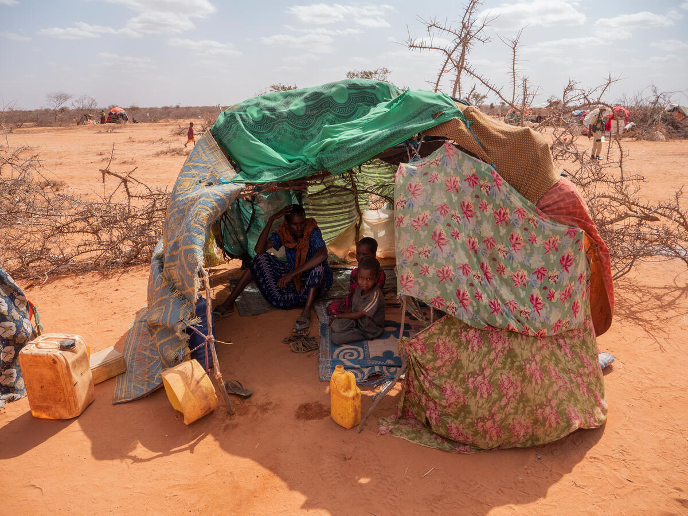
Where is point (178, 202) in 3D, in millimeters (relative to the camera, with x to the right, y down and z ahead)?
(-1344, -448, 3631)

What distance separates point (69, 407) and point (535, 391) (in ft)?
10.9

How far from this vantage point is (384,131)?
3373 mm

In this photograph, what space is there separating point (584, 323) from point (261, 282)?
3.05m

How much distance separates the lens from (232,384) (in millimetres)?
3658

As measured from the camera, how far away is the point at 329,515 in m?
2.59

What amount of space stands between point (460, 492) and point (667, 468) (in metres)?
1.43

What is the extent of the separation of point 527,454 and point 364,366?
1.43 metres

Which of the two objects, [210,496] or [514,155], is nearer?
[210,496]

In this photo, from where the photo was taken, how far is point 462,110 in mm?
3484

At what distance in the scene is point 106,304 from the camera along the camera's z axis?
523cm

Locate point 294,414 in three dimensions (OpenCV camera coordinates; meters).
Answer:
(-0.38, 1.18, 3.39)

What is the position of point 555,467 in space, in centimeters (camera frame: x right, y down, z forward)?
(138, 137, 292)

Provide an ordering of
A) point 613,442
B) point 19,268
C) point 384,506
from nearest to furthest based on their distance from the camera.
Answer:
point 384,506 → point 613,442 → point 19,268

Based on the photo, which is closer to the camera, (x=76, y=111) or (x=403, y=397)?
(x=403, y=397)

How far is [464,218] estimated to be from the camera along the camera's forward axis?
314 centimetres

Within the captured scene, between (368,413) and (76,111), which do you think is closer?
(368,413)

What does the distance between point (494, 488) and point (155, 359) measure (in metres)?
2.68

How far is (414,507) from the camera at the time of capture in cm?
262

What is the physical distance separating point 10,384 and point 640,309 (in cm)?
618

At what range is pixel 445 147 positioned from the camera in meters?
3.16

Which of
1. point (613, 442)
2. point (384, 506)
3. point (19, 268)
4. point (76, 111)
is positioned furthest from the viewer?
point (76, 111)

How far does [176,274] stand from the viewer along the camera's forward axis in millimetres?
3391
